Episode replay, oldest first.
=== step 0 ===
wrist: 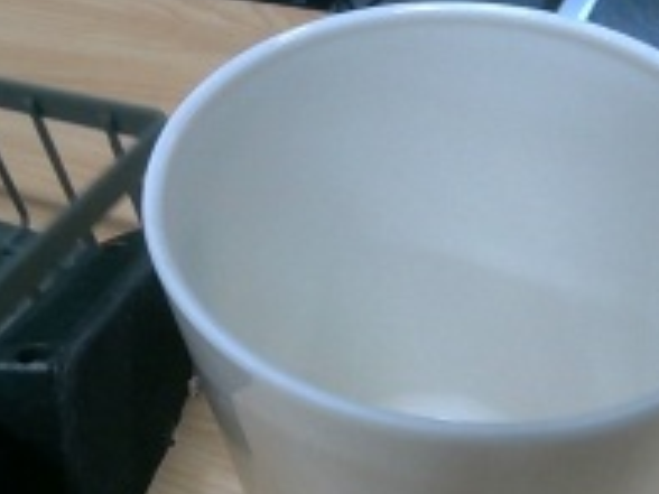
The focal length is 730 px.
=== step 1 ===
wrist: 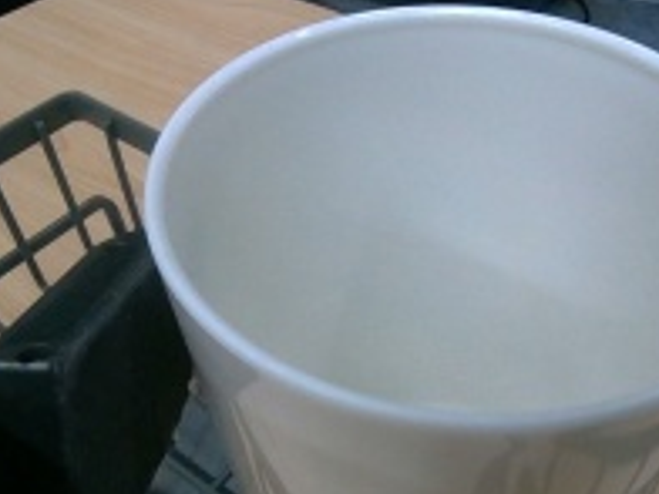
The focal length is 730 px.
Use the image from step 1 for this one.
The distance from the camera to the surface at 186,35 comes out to 0.47 m.
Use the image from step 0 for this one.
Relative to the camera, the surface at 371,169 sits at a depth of 0.11 m.
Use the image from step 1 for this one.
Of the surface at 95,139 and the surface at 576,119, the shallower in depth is the surface at 576,119.
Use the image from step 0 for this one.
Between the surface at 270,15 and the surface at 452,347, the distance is 0.35 m.
